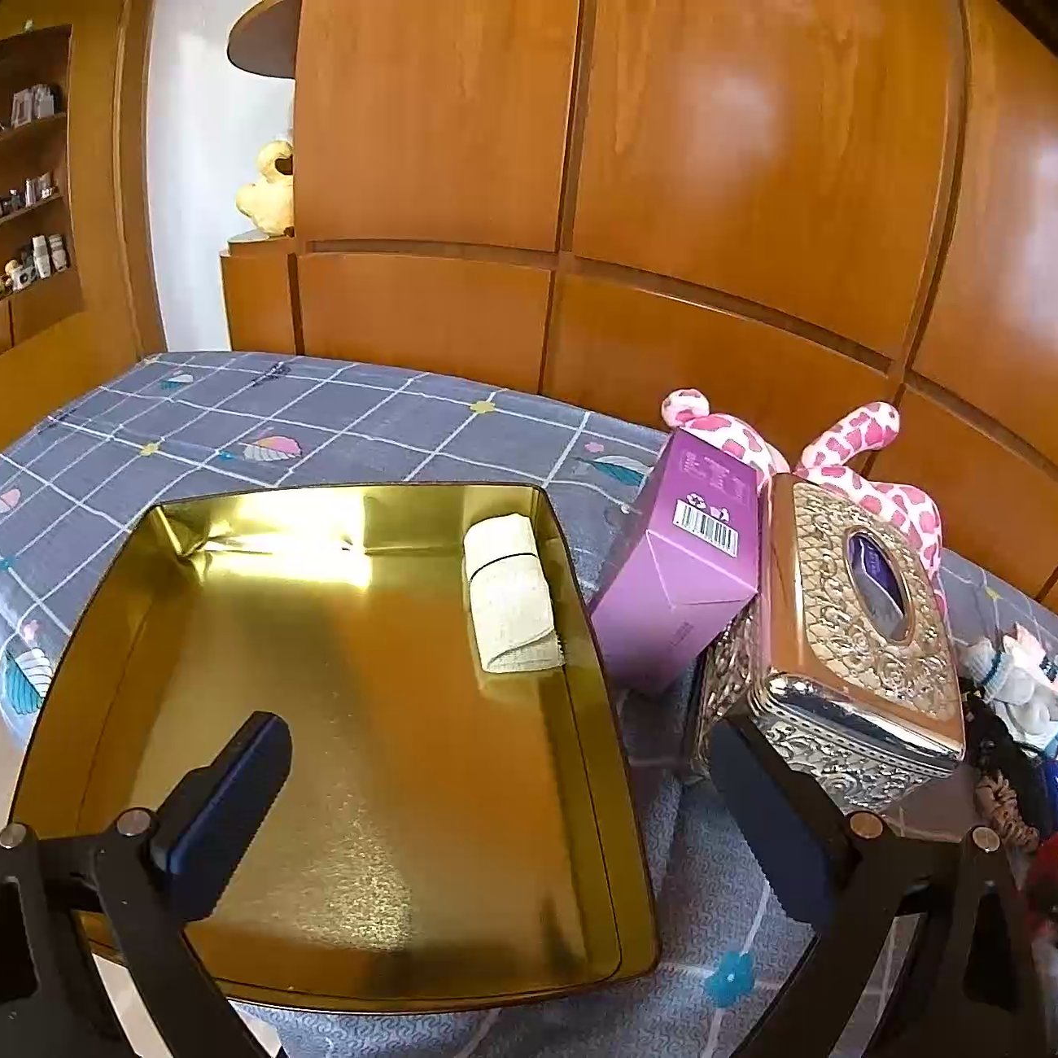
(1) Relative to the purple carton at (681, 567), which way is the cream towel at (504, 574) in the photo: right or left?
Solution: left
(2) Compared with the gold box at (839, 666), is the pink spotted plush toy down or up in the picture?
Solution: up
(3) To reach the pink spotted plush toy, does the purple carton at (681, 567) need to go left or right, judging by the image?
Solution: right
